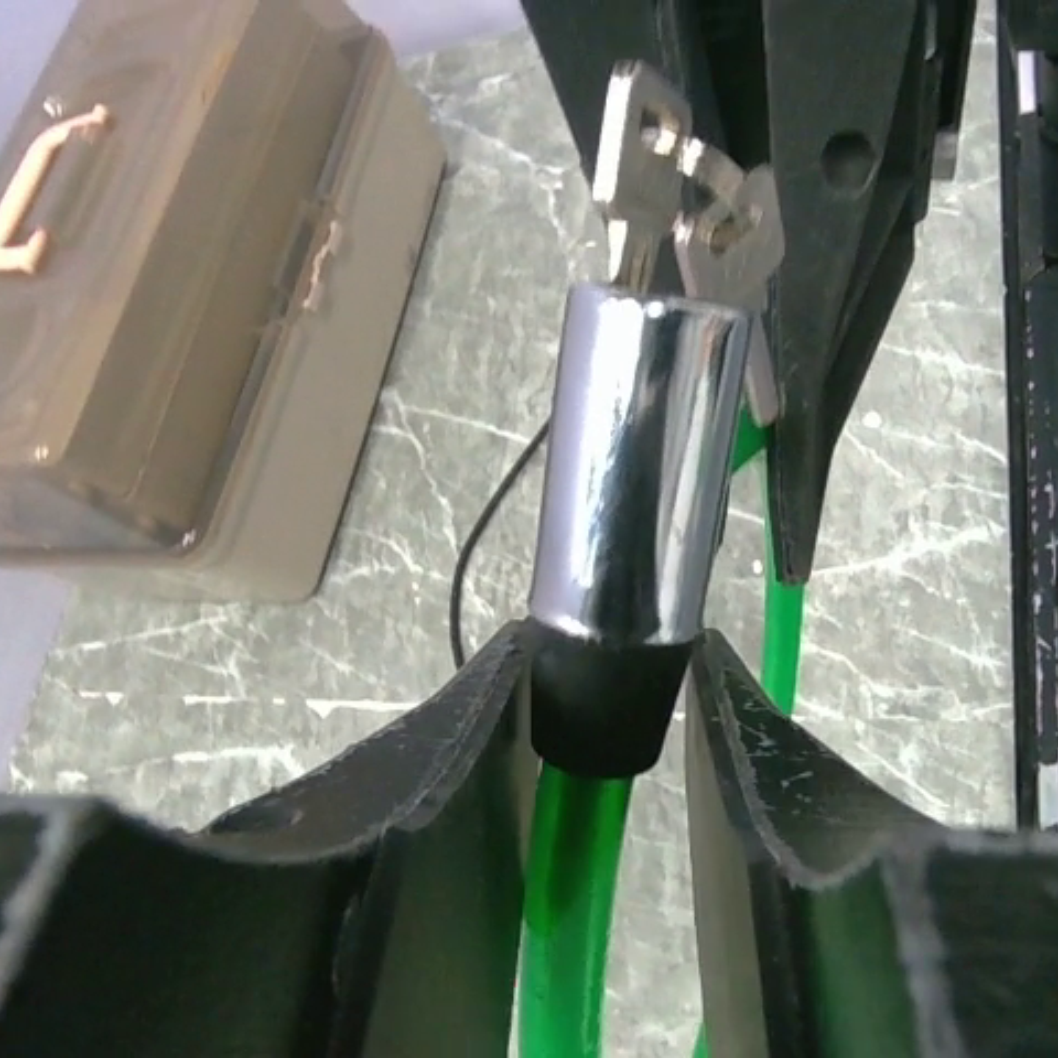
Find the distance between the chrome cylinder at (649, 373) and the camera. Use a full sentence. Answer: The chrome cylinder at (649, 373) has a depth from the camera of 0.11 m.
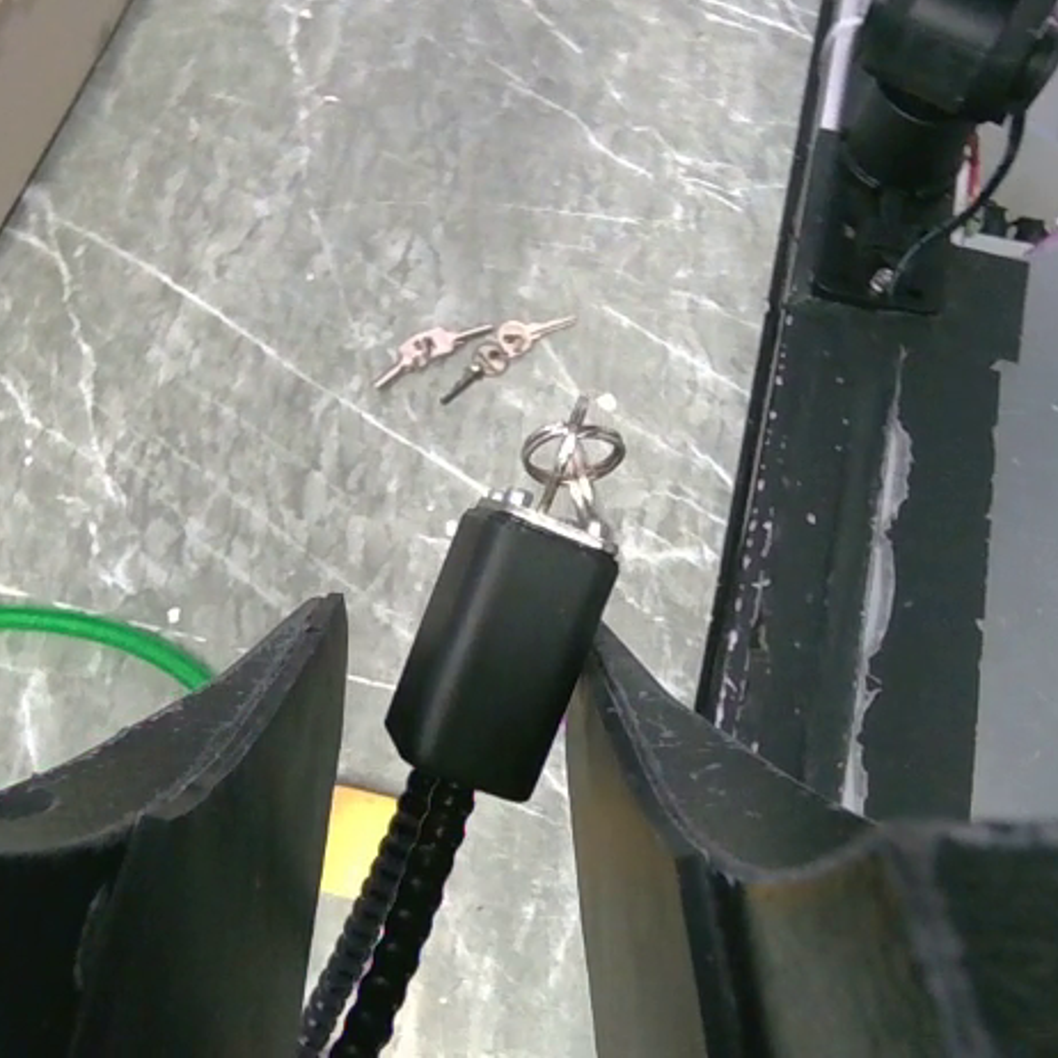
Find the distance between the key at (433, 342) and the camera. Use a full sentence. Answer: The key at (433, 342) has a depth from the camera of 0.54 m.
